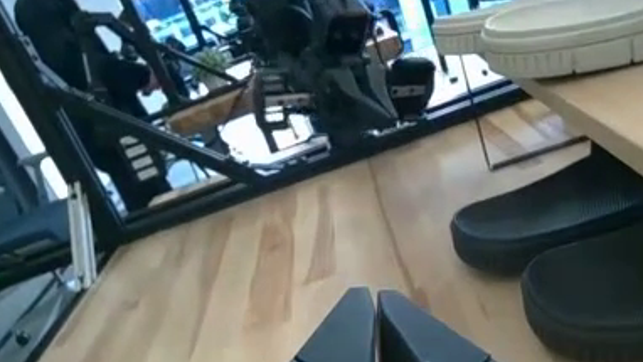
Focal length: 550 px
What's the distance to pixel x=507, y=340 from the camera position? 32.8 cm
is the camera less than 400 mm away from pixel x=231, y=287 No
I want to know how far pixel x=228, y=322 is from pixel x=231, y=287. 6.4 cm
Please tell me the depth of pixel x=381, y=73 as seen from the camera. 51.8 cm
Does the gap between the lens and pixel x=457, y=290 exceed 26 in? No
